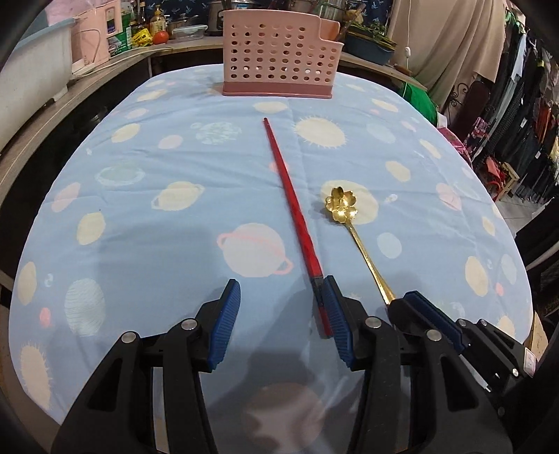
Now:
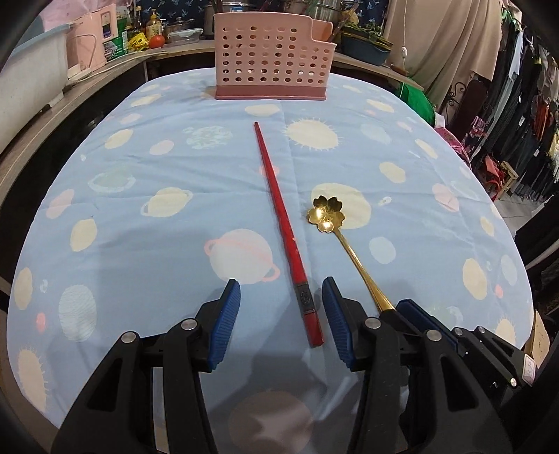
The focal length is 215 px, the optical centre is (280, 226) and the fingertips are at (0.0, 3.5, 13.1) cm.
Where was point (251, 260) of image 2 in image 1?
[264, 253]
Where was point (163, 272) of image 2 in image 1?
[174, 266]
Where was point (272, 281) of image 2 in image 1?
[285, 274]
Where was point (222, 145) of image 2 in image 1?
[231, 141]
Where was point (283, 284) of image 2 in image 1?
[295, 278]
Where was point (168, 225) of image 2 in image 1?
[179, 219]
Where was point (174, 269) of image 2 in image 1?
[186, 263]
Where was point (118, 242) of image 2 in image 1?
[127, 236]
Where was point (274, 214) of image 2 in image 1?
[286, 209]
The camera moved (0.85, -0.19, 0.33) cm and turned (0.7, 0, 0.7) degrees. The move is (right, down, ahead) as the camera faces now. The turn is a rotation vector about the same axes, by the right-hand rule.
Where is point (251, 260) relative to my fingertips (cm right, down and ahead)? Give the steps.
Match in image 1: (264, 253)
Lens distortion: small
With the camera's turn undone = (264, 253) rotated by (-0.7, 0, -0.7) degrees = (264, 256)
Parallax in x = 264 - 251 = 13 px
Pixels from centre = 264 - 280 = -16 px
Depth = (focal length * move right - pixels from centre * move ahead) / parallax = (215 * 0.85 - (-16) * 0.33) / 13 = (182.75 - (-5.28)) / 13 = 188.03 / 13 = 14.5 cm
Right of the camera = (x - centre x) * depth / focal length = (251 - 280) * 14.5 / 215 = -2.0 cm
Down from the camera = (y - centre y) * depth / focal length = (260 - 226) * 14.5 / 215 = 2.3 cm
From the fingertips = (right, down, depth) - fingertips = (-2.0, 2.3, 14.5) - (0.0, 3.5, 13.1) = (-2.0, -1.2, 1.4) cm
Would closing now pinch that exact spot? no
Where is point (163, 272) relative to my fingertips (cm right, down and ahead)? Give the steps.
Match in image 1: (174, 266)
Lens distortion: too large to triangulate
Estimated depth: about 12.6 cm
Right of the camera: about -7.8 cm
Down from the camera: about 3.1 cm
From the fingertips = (right, down, depth) - fingertips = (-7.8, 3.1, 12.6) - (0.0, 3.5, 13.1) = (-7.8, -0.4, -0.5) cm
Would closing now pinch that exact spot? no
